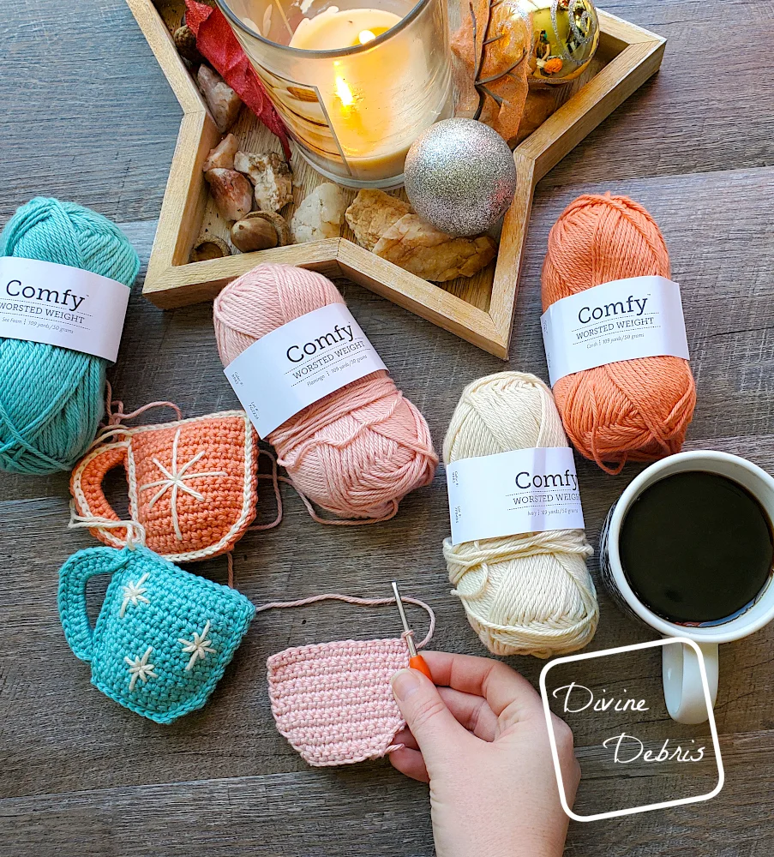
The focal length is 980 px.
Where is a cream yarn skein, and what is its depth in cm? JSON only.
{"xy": [523, 565], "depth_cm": 42.4}
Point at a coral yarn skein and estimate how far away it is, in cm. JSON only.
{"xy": [620, 386], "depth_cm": 42.7}
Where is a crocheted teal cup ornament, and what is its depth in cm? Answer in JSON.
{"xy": [152, 629], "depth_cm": 44.9}
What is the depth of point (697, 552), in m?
0.413
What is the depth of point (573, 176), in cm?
50.7
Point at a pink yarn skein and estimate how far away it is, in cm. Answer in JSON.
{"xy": [344, 422], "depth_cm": 44.4}
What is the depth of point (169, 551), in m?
0.470
